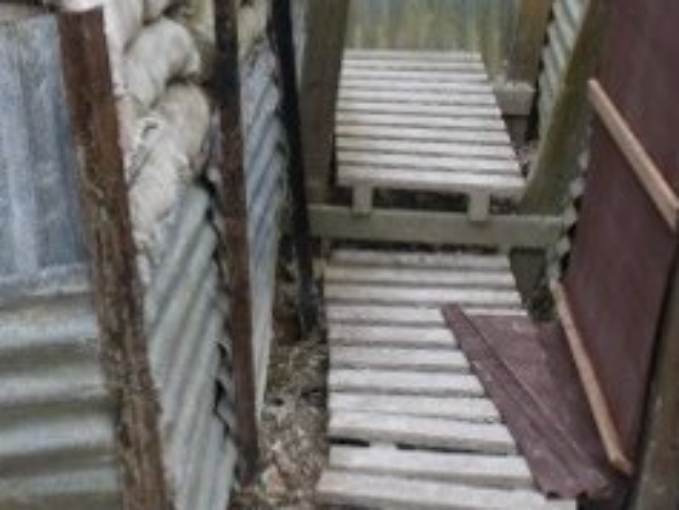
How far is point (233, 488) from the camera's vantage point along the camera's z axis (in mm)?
4844

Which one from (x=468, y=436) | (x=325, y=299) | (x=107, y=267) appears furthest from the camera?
(x=325, y=299)

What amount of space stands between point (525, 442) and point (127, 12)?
2.28m

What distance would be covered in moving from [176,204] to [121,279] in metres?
0.68

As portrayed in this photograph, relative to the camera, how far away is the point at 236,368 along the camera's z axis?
4.72 metres

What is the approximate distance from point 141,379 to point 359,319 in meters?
2.84

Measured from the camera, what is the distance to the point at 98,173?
3.13 m

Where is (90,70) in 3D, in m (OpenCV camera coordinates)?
(-0.56, -0.42, 3.07)

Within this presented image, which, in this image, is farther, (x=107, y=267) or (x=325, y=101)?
(x=325, y=101)

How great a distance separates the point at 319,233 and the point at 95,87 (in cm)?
356

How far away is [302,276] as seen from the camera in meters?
6.27

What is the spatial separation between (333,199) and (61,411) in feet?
12.0

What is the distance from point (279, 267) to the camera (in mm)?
6398

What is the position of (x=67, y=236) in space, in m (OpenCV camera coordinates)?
(-0.64, -0.04, 3.20)

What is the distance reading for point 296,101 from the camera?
236 inches

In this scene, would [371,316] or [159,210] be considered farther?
[371,316]

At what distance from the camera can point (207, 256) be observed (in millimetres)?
4517

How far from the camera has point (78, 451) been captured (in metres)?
3.35

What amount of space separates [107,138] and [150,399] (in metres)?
0.64

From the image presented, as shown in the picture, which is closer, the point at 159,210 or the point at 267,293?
the point at 159,210

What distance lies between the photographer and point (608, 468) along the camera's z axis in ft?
16.0

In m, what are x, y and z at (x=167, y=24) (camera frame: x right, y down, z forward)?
(-0.53, -0.72, 4.23)

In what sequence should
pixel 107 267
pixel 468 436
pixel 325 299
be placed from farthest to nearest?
pixel 325 299 → pixel 468 436 → pixel 107 267
